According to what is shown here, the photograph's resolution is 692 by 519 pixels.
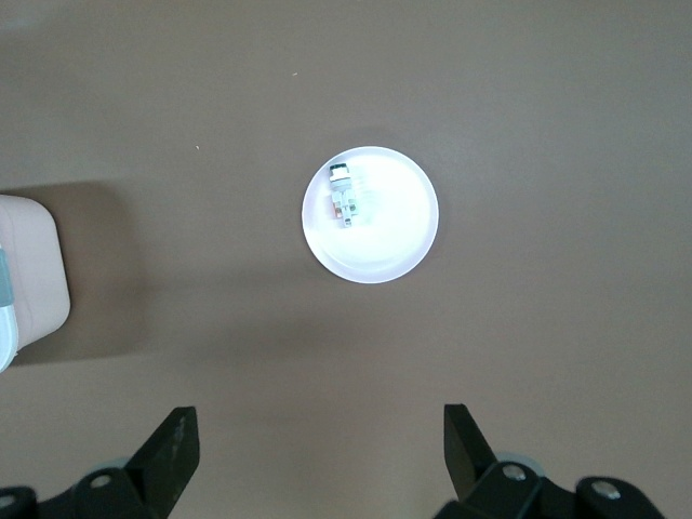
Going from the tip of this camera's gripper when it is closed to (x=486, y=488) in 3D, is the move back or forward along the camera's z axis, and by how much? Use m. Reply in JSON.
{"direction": "back", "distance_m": 0.065}

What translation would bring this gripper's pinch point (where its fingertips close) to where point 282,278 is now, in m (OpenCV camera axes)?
(-0.082, -0.035, 0.431)

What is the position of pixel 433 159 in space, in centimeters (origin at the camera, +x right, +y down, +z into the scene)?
(11.5, -13.8, 56.8)

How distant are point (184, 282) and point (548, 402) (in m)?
0.55

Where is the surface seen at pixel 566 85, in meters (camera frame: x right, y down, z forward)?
(0.289, -0.233, 0.551)

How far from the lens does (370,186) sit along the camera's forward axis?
1.883ft

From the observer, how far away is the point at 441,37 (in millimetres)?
549

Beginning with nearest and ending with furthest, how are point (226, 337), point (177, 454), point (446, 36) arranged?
point (177, 454) < point (446, 36) < point (226, 337)

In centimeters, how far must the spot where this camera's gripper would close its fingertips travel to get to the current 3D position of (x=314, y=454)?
51.5

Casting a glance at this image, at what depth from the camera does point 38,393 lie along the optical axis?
629 millimetres

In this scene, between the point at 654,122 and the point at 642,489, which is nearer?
the point at 654,122

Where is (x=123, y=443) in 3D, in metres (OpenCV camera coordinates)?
(-0.343, 0.279, 0.633)

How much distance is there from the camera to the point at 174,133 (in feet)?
1.89

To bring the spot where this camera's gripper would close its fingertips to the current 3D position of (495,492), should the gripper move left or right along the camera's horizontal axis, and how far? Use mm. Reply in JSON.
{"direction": "right", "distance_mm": 45}

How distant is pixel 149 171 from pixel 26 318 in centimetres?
24.0

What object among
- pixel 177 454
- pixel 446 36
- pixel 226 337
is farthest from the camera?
pixel 226 337

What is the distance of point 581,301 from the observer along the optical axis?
0.58 meters

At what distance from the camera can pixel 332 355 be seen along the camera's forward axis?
0.60m

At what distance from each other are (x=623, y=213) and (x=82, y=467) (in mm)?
878

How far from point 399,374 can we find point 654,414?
14.64 inches

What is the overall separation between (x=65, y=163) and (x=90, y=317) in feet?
0.73

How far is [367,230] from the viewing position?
0.58 meters

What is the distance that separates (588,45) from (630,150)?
0.15 m

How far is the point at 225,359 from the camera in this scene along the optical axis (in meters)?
0.61

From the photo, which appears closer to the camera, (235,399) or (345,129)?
(345,129)

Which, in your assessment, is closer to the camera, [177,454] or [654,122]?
[177,454]

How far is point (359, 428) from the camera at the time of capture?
616mm
